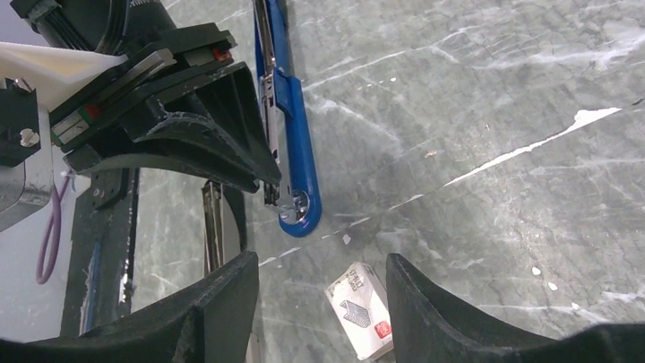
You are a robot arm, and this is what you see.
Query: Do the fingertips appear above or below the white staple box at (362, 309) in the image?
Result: above
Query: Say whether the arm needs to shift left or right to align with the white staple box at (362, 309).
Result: right
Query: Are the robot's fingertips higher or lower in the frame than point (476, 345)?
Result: higher
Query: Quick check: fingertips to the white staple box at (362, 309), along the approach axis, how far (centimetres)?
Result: 2.4 cm
